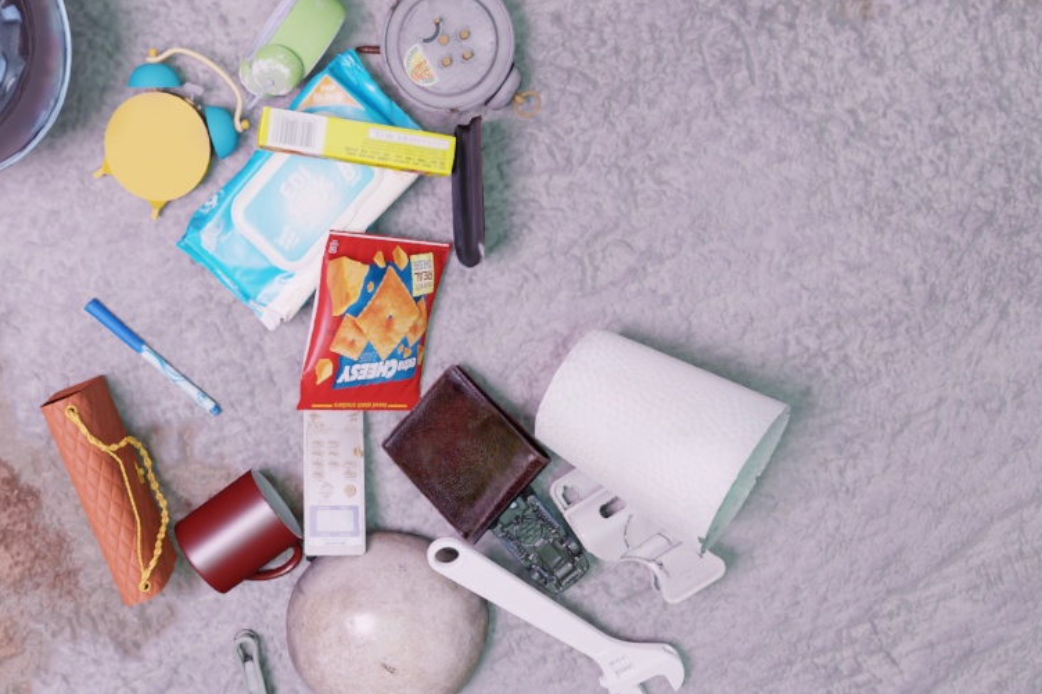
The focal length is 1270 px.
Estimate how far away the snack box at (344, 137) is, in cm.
96.3
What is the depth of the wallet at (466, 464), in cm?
105.6
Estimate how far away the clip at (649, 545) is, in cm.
108.7
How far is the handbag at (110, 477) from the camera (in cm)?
104.2
